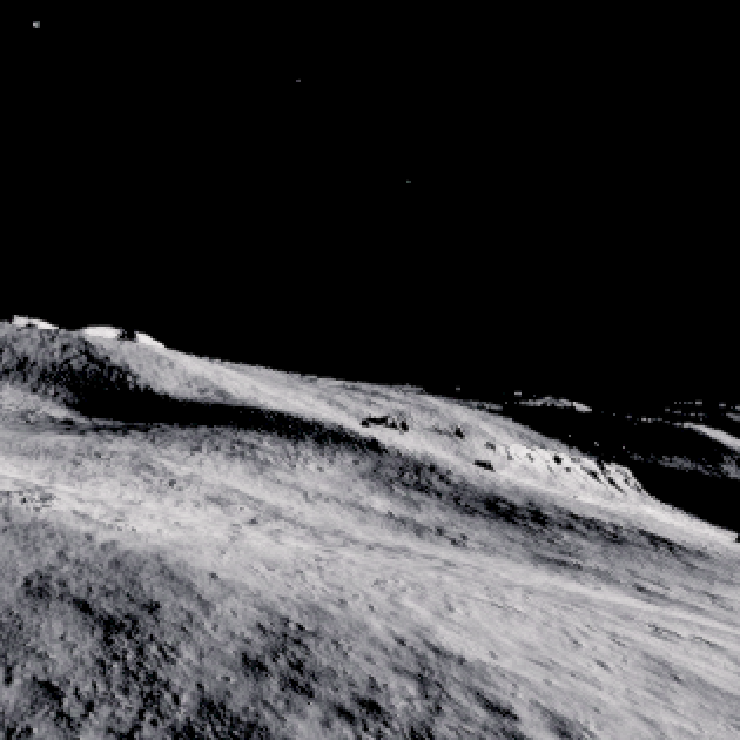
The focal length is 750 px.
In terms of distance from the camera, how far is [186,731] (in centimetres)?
915

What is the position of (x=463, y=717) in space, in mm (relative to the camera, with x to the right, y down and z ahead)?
(1341, 5187, 11094)

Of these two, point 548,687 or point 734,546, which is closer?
point 548,687

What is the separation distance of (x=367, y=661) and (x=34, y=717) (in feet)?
17.9

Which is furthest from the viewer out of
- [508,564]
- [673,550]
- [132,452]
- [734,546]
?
[734,546]

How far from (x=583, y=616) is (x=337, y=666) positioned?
11060 mm

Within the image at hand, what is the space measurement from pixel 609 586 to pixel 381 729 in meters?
37.8

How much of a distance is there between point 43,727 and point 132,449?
50557 mm

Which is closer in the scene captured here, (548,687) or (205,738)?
(205,738)

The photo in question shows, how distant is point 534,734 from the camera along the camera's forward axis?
11.1 meters

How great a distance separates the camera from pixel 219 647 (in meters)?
11.6

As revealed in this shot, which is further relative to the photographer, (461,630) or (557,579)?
(557,579)

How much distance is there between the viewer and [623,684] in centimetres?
1424

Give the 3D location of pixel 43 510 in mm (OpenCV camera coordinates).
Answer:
(-7657, 3365, 16833)

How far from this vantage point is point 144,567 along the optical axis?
14405 millimetres

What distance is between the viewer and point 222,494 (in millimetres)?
44165

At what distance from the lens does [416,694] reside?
11.5 metres

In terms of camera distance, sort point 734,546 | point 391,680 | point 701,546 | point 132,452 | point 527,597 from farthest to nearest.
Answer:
point 734,546
point 701,546
point 132,452
point 527,597
point 391,680

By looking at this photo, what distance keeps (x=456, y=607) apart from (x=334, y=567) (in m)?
3.41

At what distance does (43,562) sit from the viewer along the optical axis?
13412 mm

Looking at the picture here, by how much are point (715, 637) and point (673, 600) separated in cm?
2381

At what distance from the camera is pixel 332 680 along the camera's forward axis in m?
11.4

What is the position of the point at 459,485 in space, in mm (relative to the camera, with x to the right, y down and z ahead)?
(8567, 11874, 75692)
